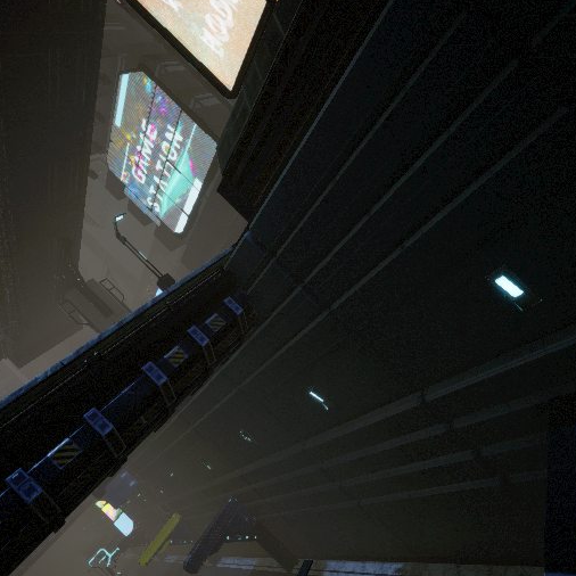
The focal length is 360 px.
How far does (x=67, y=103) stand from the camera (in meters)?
16.6

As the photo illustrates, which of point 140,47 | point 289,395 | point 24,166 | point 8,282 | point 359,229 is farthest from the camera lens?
point 8,282

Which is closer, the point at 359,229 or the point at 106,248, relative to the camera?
the point at 359,229

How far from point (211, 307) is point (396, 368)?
16.4ft

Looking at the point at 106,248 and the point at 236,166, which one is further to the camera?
the point at 106,248

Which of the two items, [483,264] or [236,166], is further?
[236,166]

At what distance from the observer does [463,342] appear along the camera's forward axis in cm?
760

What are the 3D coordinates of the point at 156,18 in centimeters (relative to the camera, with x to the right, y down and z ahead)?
(-340, -702, 958)

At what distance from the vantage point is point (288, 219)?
814 cm

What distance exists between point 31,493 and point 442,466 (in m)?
9.13

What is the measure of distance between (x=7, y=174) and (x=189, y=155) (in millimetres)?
9440

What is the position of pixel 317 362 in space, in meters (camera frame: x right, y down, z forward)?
(0.86, 2.15, 10.54)

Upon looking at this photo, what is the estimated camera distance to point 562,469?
5644 millimetres

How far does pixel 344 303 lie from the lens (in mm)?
8534

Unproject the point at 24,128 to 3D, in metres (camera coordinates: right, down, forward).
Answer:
(-11.18, -6.83, 15.92)

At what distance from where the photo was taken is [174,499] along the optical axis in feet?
88.5

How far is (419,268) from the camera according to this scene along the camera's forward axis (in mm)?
7033

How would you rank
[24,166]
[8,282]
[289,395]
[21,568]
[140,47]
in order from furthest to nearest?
[21,568], [8,282], [140,47], [24,166], [289,395]

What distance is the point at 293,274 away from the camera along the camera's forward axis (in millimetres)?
9140

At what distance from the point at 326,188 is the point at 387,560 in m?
14.9

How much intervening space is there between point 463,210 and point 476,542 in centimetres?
1066

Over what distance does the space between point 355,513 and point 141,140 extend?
2465 cm

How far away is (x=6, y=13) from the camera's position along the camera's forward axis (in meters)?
12.2
